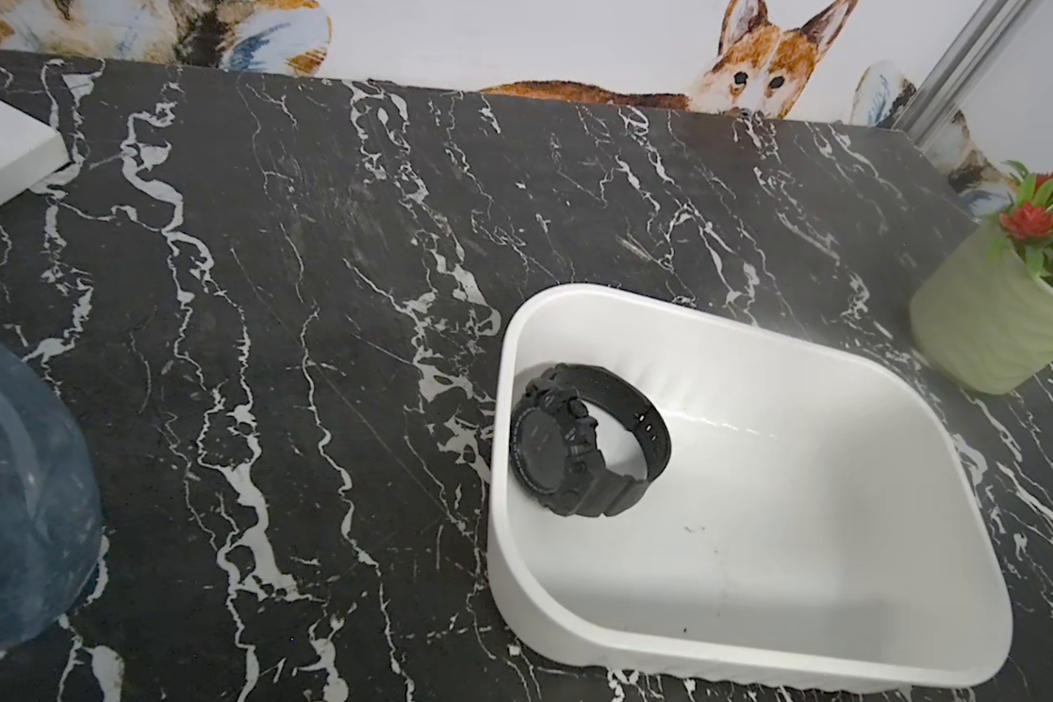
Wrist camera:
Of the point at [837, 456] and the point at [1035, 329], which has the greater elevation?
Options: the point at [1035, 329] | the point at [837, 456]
the point at [1035, 329]
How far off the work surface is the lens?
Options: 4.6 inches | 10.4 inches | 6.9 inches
10.4 inches
